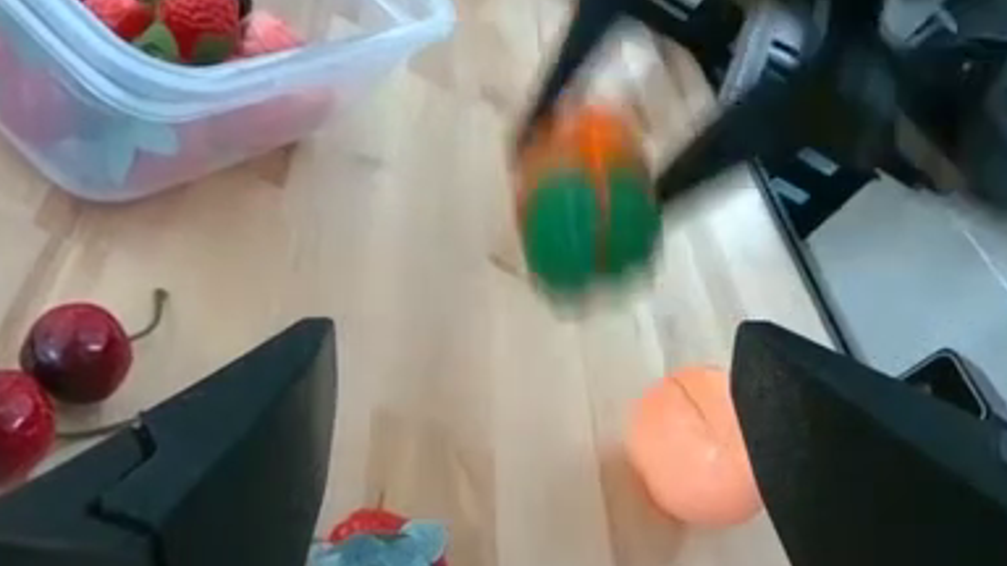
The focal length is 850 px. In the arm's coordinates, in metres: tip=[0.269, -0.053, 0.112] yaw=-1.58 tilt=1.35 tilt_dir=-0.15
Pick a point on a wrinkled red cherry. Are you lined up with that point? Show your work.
Wrinkled red cherry: at (77, 344)
Going straight down, the gripper lands: below the picture
Error right in the picture ≈ -0.052 m
Error up in the picture ≈ 0.070 m
Picture right, in the arm's axes = (cos(yaw), sin(yaw)) = (cos(-1.58), sin(-1.58)) = (-0.009, -1.000)
Picture up, in the arm's axes = (-sin(yaw), cos(yaw)) = (1.000, -0.009)
Move = error right × picture right + error up × picture up = -0.052 × (-0.009, -1.000) + 0.070 × (1.000, -0.009) = (0.070, 0.051) m
Target = tip + move = (0.269, -0.053) + (0.070, 0.051) = (0.339, -0.002) m
Distance to move = √(0.070² + 0.051²) = 0.087 m
Lined up (within 0.02 m)? 0.087 ≥ 0.02, so no
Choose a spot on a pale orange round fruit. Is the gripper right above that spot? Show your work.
Pale orange round fruit: at (691, 459)
Going straight down, the gripper lands: below the picture
Error right in the picture ≈ 0.136 m
Error up in the picture ≈ 0.103 m
Picture right, in the arm's axes = (cos(yaw), sin(yaw)) = (cos(-1.58), sin(-1.58)) = (-0.009, -1.000)
Picture up, in the arm's axes = (-sin(yaw), cos(yaw)) = (1.000, -0.009)
Move = error right × picture right + error up × picture up = 0.136 × (-0.009, -1.000) + 0.103 × (1.000, -0.009) = (0.102, -0.137) m
Target = tip + move = (0.269, -0.053) + (0.102, -0.137) = (0.371, -0.190) m
Distance to move = √(0.102² + (-0.137)²) = 0.171 m
Lined up (within 0.02 m)? 0.171 ≥ 0.02, so no
